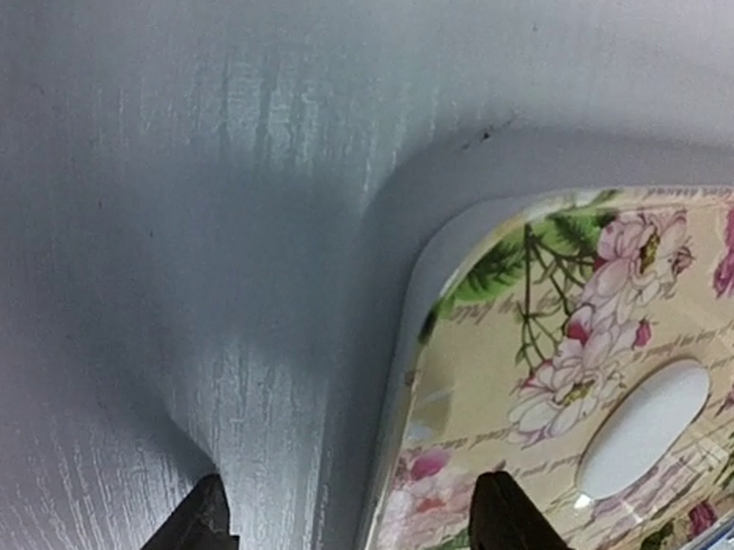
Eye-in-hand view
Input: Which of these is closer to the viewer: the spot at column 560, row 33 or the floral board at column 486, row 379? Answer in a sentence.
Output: That would be the spot at column 560, row 33.
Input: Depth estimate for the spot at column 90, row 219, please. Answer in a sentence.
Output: That's 0.07 metres.
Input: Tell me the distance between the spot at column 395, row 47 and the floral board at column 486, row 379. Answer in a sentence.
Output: My estimate is 0.07 metres.
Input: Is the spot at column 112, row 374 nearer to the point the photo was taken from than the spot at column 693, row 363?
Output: yes
